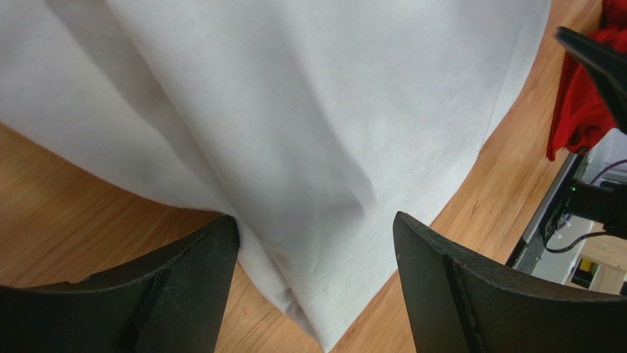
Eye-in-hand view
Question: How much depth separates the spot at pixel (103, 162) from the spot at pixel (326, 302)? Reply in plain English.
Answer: How much farther the spot at pixel (326, 302) is than the spot at pixel (103, 162) from the camera: 60 millimeters.

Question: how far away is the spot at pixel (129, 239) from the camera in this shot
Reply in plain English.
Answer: The camera's distance to the spot at pixel (129, 239) comes out to 123 millimeters.

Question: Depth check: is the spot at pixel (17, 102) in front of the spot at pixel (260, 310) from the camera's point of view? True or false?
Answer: true

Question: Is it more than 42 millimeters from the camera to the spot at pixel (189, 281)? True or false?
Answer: true

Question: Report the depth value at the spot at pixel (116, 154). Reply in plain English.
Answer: The scene depth at the spot at pixel (116, 154) is 105 millimeters.

